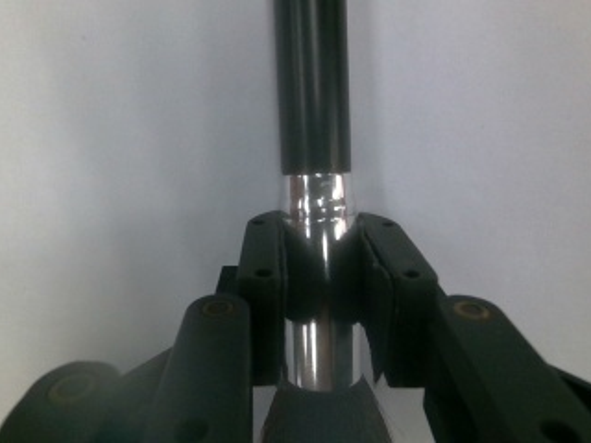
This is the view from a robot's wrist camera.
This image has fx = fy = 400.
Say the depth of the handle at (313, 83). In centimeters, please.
8 cm
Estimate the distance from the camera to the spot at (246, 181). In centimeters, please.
11 cm
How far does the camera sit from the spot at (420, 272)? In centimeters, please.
7 cm
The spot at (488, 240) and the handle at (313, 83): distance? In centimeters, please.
7 cm
